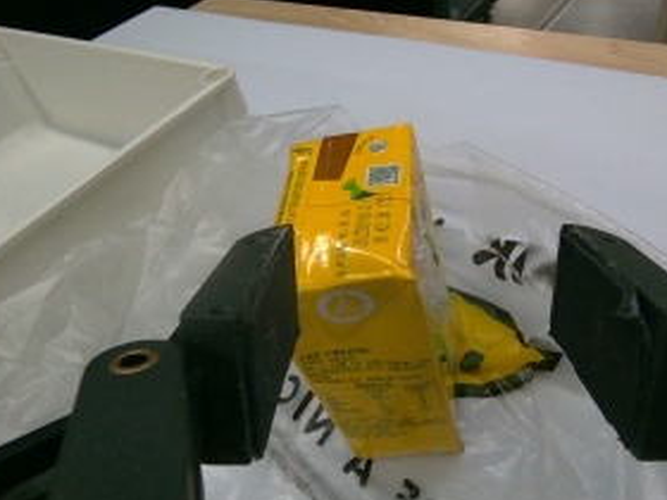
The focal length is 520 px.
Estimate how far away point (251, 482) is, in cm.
20.0
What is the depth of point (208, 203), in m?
0.255
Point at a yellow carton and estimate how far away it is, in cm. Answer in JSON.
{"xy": [375, 303], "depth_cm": 12.9}
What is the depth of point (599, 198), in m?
0.274
